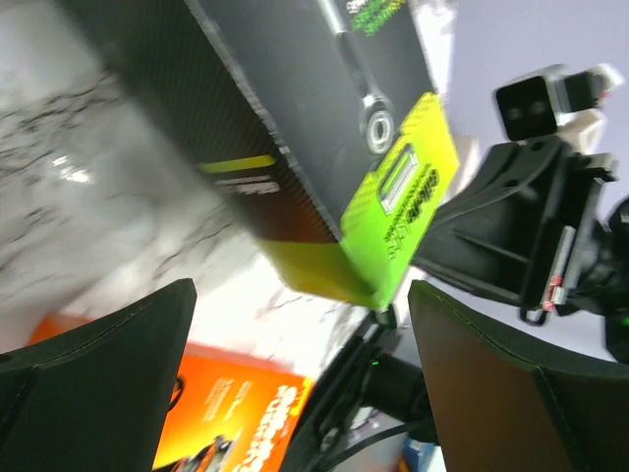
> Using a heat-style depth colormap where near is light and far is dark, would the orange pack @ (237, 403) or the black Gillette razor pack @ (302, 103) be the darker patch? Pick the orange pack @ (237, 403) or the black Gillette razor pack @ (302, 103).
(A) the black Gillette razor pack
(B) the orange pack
(B) the orange pack
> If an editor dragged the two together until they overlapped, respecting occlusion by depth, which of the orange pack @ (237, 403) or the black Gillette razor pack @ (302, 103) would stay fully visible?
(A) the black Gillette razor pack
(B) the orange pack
(A) the black Gillette razor pack
